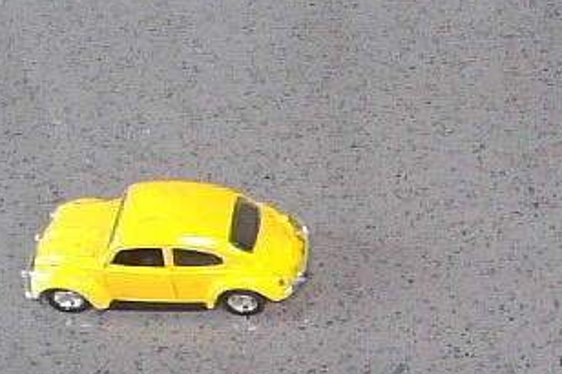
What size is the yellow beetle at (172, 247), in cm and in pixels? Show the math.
Actual span ≈ 10.6 cm
Edges: (37, 244), (307, 250)
Span in the image = √((307 - 37)² + (250 - 244)²) = 270 px
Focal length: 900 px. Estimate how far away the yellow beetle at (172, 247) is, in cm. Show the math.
Depth = focal length × actual span / span in the image = 900 × 10.6 / 270 = 35.3 cm
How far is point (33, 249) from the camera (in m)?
0.383
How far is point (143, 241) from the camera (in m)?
0.339
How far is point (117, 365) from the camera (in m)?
0.345
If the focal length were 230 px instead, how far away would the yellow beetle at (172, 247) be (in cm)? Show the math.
Depth = focal length × actual span / span in the image = 230 × 10.6 / 270 = 9.0 cm
